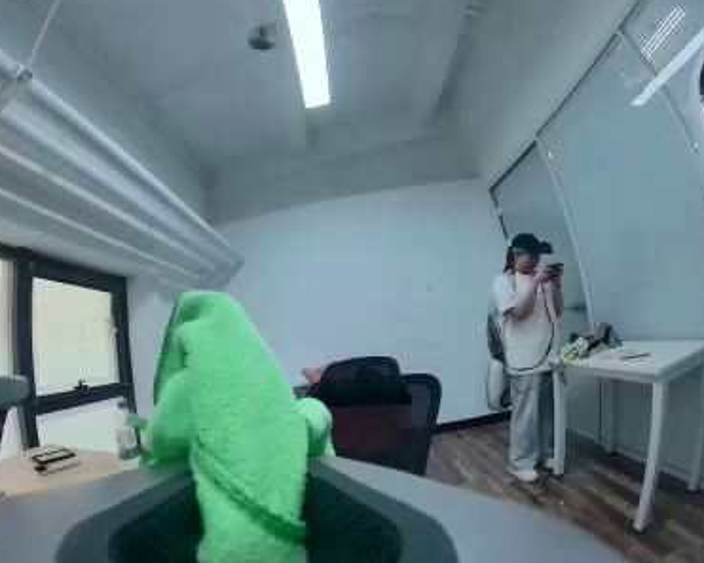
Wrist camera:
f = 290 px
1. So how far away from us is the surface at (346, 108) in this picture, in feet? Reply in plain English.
The surface at (346, 108) lies at roughly 10.4 feet from the camera.
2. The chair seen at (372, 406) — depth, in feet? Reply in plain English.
Along the camera's viewing axis, the chair seen at (372, 406) is 3.4 feet out.
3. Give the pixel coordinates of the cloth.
(232, 463)
